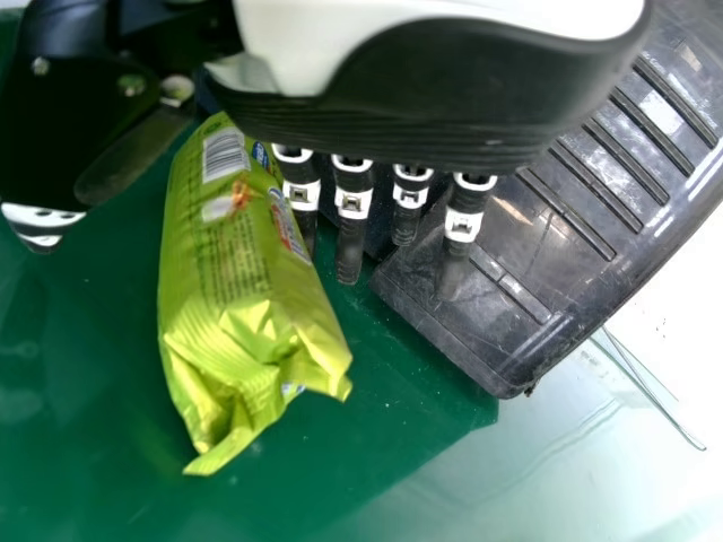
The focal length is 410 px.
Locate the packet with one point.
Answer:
[243,283]

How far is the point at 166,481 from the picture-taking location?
0.095 meters

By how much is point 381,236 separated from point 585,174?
0.387ft

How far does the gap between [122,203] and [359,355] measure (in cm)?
13.2

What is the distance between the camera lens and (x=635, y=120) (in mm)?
165

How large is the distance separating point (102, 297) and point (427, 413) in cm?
15.6

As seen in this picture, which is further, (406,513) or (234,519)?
(406,513)

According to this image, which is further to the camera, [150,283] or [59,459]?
[150,283]

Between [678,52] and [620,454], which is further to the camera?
[620,454]

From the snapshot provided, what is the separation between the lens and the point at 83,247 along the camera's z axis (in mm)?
130

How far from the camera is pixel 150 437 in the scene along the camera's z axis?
101 mm

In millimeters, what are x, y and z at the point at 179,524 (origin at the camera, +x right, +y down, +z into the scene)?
(-54, 76, 88)

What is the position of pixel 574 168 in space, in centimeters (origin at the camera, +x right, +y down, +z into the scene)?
(9.4, -3.6, 18.2)

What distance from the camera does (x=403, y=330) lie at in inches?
9.64

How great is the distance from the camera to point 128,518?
8.0cm

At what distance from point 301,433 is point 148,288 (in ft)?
0.255

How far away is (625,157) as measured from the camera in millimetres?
172

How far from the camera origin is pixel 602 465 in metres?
0.271
